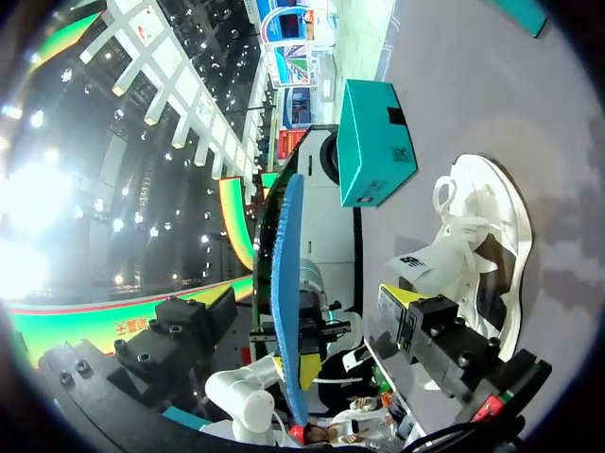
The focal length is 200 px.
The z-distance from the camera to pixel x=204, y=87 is 212 inches.
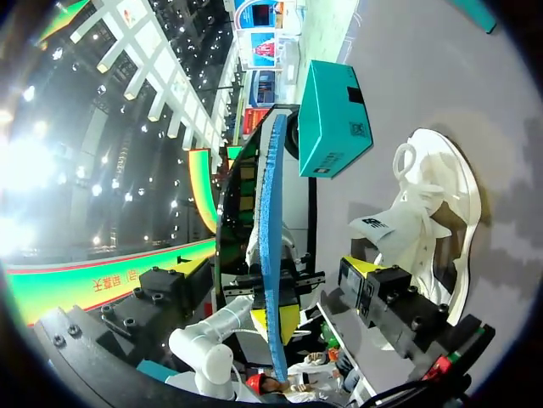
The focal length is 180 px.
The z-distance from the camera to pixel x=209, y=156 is 254 inches.
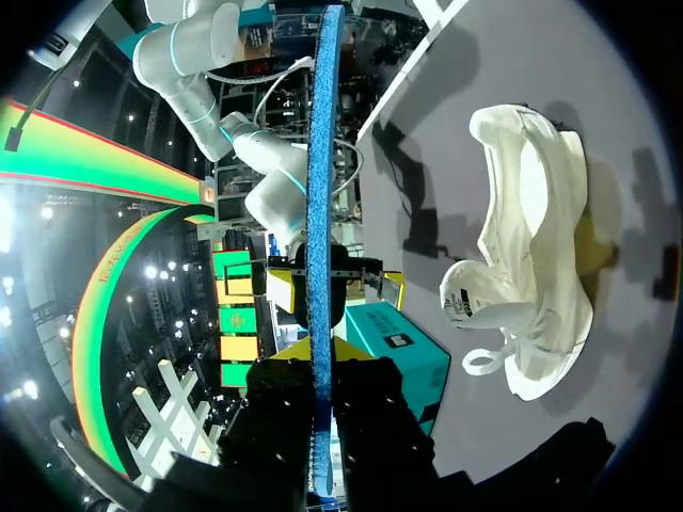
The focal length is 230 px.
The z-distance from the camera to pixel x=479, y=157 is 10 inches.
